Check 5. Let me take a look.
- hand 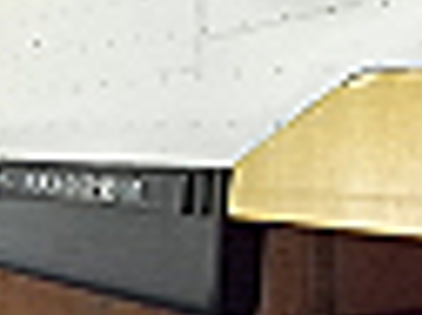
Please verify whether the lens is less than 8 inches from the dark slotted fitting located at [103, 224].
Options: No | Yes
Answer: No
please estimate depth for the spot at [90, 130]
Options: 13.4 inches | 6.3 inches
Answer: 13.4 inches
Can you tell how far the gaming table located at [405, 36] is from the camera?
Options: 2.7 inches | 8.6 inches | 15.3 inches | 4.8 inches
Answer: 8.6 inches
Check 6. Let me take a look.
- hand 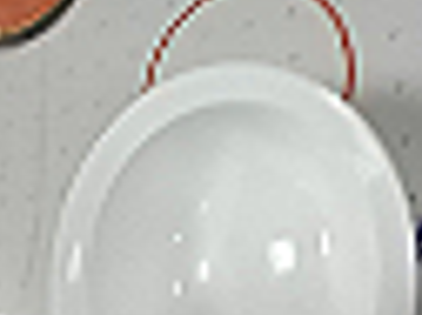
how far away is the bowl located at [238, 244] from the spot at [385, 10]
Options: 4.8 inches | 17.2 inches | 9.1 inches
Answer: 4.8 inches
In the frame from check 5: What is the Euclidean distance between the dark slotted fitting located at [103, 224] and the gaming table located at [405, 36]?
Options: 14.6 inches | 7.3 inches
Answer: 7.3 inches
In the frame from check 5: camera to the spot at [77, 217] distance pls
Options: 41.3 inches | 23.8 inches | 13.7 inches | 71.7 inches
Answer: 13.7 inches
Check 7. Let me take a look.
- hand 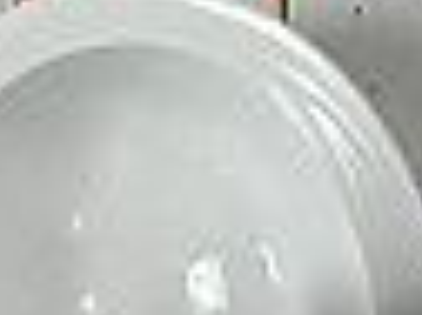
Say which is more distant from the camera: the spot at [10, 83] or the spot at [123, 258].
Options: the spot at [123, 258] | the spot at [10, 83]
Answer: the spot at [123, 258]
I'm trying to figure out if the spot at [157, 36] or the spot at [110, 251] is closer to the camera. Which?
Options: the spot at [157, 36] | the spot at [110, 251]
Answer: the spot at [157, 36]
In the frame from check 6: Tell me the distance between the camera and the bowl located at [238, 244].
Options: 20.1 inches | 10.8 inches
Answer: 10.8 inches
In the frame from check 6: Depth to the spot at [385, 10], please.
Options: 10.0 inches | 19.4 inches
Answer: 10.0 inches
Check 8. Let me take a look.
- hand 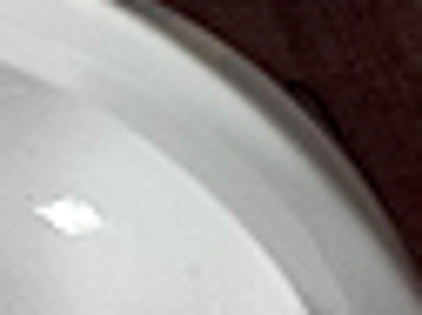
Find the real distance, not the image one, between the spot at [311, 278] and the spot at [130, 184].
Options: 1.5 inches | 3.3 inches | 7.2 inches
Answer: 3.3 inches
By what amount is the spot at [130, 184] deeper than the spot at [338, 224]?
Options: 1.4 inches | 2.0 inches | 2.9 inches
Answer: 2.9 inches
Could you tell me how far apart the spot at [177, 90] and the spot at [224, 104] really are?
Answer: 0.4 inches.
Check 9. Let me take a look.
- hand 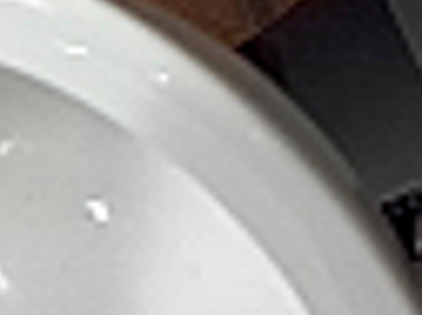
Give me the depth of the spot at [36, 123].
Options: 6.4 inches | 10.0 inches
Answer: 6.4 inches
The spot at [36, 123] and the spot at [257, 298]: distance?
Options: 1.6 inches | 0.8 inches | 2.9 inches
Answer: 2.9 inches
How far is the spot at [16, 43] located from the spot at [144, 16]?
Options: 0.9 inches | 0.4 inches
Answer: 0.9 inches
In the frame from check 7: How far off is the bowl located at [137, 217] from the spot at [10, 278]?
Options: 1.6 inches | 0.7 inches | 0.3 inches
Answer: 1.6 inches
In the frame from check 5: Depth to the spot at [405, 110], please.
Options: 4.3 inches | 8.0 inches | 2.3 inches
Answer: 8.0 inches
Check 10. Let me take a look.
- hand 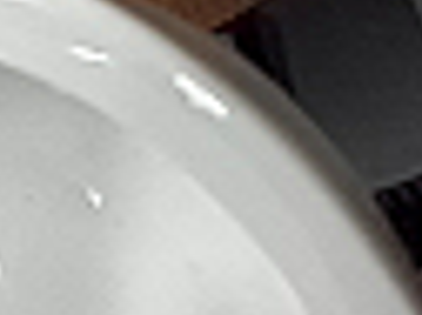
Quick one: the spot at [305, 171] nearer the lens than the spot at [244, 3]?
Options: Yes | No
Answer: Yes
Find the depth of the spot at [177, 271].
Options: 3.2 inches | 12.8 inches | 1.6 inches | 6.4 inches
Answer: 6.4 inches
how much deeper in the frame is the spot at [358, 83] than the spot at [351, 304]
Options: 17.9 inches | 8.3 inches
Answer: 17.9 inches
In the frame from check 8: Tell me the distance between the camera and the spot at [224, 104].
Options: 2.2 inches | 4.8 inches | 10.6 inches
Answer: 4.8 inches
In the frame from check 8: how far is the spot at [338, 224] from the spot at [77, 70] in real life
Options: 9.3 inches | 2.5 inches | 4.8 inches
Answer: 2.5 inches
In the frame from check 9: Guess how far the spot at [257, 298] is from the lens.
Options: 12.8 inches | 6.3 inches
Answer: 6.3 inches
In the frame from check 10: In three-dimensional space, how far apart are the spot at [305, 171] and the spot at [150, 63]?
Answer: 1.3 inches.
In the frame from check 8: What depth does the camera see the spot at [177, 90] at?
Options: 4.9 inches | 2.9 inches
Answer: 4.9 inches
